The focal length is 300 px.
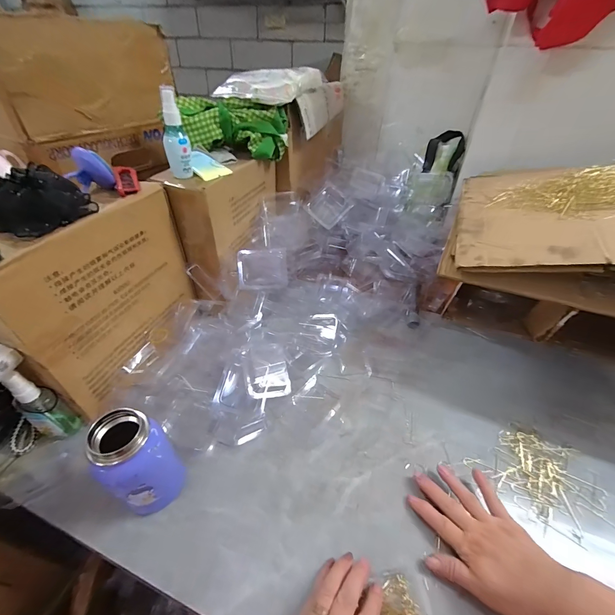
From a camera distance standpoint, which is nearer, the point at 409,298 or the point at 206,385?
the point at 206,385

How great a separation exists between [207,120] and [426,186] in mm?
550

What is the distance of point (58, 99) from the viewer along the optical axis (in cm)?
51.8

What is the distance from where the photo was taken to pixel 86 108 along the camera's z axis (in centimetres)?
55.7

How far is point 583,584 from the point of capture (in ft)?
0.864

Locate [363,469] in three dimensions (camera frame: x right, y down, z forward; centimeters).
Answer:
(7.9, 22.9, 41.9)

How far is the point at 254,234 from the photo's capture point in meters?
0.646

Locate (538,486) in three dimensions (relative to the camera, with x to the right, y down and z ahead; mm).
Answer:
(318, 248, 409)

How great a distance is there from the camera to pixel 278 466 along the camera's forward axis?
0.415 meters

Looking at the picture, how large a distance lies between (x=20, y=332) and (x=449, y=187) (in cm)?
88.8

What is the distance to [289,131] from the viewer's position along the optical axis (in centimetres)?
66.6

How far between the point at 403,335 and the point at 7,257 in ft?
1.980

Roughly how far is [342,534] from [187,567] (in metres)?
0.180

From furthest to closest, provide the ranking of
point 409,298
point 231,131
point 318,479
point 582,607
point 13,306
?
point 409,298 → point 231,131 → point 318,479 → point 13,306 → point 582,607

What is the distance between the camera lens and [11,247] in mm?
334

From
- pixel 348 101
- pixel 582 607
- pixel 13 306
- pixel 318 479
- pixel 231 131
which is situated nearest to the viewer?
pixel 582 607

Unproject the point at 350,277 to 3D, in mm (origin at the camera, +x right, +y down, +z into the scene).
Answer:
(102, -68, 724)

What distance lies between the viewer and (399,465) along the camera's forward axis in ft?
1.383

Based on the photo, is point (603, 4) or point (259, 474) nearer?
point (259, 474)

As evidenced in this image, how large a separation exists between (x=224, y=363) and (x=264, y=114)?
0.475 m

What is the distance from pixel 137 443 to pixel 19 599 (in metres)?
0.501

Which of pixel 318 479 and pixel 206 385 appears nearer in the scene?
pixel 318 479

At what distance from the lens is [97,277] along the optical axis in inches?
16.11
